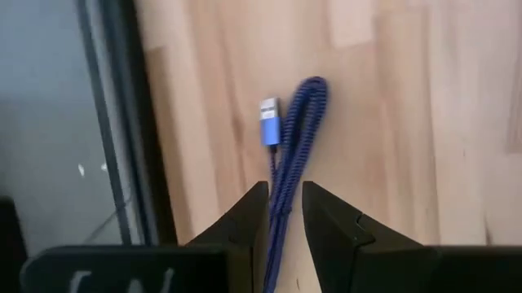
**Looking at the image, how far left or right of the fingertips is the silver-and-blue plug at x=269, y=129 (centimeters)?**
0.7 left

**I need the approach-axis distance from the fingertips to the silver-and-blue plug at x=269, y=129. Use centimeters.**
5.3

